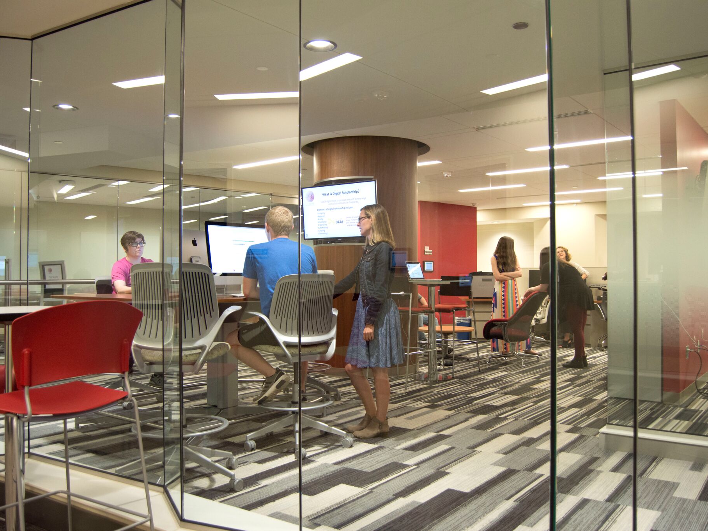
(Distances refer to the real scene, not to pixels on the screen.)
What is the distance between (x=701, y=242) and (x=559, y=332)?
1604 mm

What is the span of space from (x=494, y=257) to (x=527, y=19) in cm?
145

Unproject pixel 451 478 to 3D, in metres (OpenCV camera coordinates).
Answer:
(0.51, 1.13, 2.89)

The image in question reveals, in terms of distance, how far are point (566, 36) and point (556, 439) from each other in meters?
1.31

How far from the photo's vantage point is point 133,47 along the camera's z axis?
373cm

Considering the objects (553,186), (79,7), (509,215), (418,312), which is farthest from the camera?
(79,7)

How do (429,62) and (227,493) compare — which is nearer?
(227,493)

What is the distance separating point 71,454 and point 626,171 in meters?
3.23

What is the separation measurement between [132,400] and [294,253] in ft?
3.23

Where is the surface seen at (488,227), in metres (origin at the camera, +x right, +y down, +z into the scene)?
(0.62, -0.18, 2.53)

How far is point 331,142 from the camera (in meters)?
3.33

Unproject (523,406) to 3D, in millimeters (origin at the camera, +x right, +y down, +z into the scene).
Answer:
(807, 668, 2597)

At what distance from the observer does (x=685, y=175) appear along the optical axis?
2.66m

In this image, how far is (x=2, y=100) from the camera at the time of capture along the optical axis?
13.4 feet

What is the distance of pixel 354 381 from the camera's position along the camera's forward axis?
10.5 feet

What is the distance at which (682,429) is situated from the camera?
253cm

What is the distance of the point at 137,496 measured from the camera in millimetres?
2737

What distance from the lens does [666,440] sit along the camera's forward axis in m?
2.41

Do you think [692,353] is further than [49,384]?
No

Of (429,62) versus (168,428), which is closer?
(168,428)

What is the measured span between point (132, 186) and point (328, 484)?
7.94 ft

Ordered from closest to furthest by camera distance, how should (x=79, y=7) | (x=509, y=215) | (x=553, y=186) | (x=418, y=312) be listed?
1. (x=553, y=186)
2. (x=509, y=215)
3. (x=418, y=312)
4. (x=79, y=7)

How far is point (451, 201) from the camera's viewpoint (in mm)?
2820
